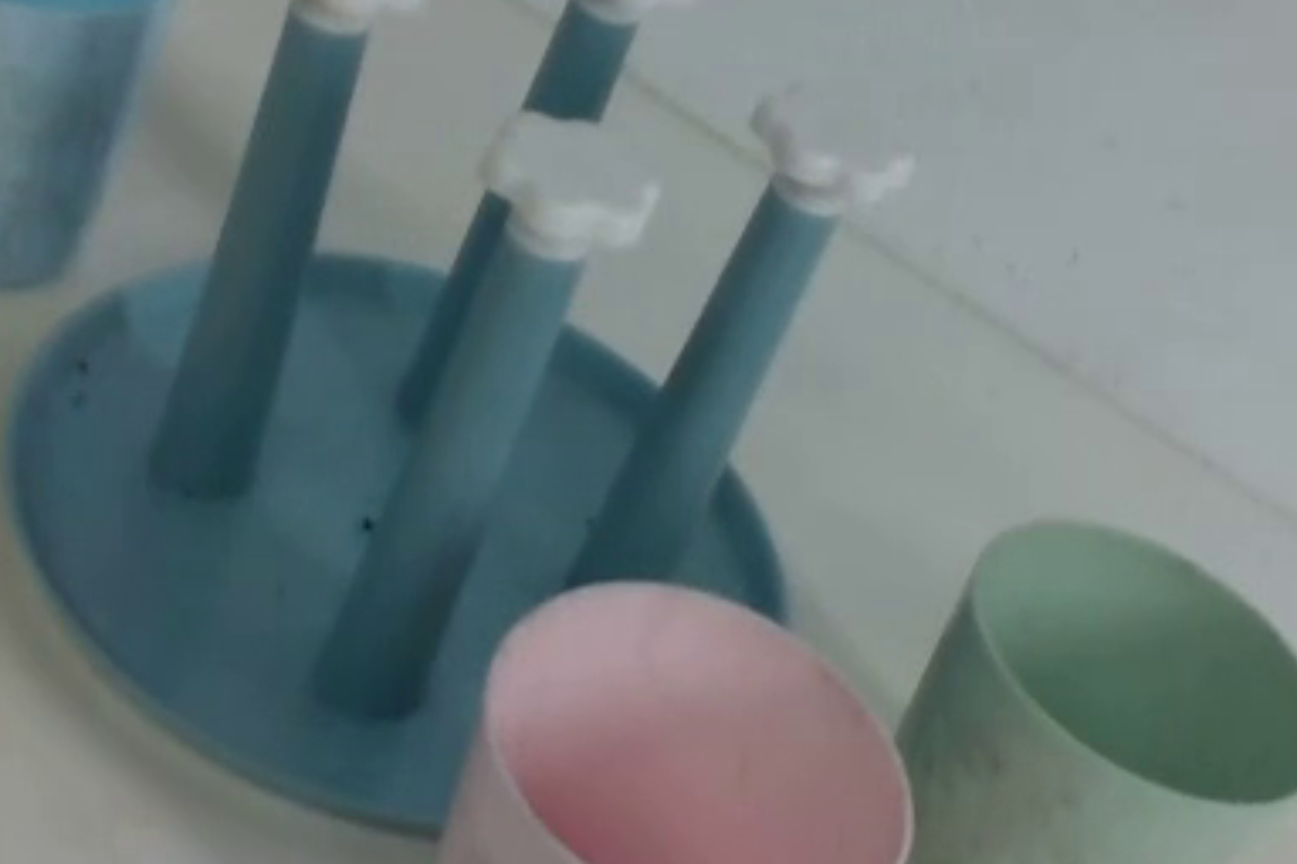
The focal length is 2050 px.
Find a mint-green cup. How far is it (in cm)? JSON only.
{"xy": [1115, 723], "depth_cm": 45.9}
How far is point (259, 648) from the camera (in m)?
0.45
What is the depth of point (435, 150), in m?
0.61
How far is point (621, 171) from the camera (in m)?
0.36
